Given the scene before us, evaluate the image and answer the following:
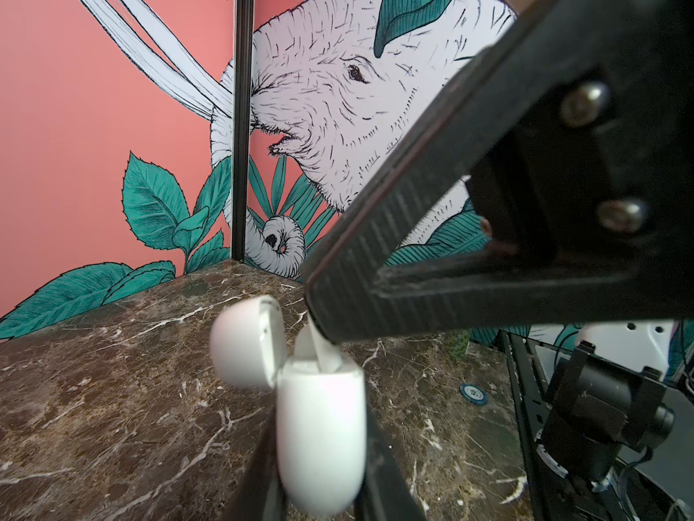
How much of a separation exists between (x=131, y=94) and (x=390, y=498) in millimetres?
726

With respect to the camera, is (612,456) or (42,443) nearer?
(42,443)

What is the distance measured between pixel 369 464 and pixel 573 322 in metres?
0.055

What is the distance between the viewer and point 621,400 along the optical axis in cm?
31.0

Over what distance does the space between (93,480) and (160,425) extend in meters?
0.072

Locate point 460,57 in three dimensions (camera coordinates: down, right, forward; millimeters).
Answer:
(-373, 220, 587)

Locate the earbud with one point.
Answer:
(307, 350)

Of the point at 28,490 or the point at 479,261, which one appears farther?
the point at 28,490

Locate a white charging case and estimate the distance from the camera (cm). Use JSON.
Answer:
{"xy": [319, 433], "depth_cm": 5.8}

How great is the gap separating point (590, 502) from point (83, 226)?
2.698 ft

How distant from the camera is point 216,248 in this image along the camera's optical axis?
820 mm

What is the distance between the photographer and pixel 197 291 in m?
0.624

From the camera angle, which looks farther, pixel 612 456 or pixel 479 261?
pixel 612 456

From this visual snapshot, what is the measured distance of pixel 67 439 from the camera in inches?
11.67

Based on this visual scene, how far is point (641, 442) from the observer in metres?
0.302

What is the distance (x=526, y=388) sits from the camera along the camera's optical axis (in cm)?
50.2

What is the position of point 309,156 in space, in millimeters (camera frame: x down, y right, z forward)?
(-255, -102, 749)

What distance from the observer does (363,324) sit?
2.67 inches

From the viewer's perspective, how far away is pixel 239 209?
0.848 metres
